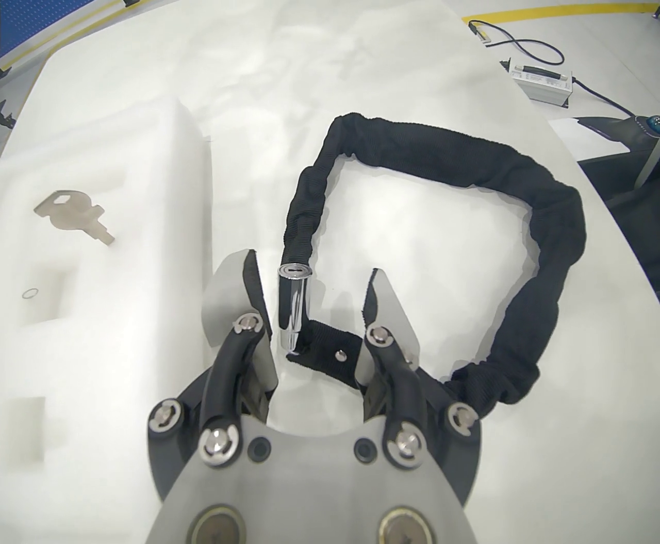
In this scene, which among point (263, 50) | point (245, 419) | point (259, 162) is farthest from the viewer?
point (263, 50)

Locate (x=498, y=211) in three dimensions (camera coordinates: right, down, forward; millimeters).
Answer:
(131, -47, 170)

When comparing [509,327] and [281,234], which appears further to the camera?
[281,234]

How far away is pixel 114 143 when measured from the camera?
187 mm

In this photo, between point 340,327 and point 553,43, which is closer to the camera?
point 340,327

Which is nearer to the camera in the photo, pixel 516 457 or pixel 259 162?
pixel 516 457

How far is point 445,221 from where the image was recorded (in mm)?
174

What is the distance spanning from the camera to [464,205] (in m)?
0.18

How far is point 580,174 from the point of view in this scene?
0.17m

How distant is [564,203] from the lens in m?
0.15

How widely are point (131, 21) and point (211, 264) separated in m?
0.50

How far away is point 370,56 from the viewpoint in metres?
0.25

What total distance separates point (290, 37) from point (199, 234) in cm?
27.0

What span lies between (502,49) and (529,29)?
16.44 inches

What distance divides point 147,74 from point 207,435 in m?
0.41

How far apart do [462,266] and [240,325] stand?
146 millimetres

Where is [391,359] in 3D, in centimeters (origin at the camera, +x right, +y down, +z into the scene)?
(2.5, 2.7, 7.9)

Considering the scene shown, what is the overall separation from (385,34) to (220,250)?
301 millimetres

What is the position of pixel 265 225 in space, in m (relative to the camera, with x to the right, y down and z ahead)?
(-0.038, -0.040, 0.192)

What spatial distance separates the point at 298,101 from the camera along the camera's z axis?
23.6cm

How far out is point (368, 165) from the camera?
0.654 feet

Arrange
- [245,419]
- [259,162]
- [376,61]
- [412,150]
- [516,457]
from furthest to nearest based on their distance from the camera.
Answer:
[376,61], [259,162], [412,150], [516,457], [245,419]

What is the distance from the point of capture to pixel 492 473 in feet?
0.40
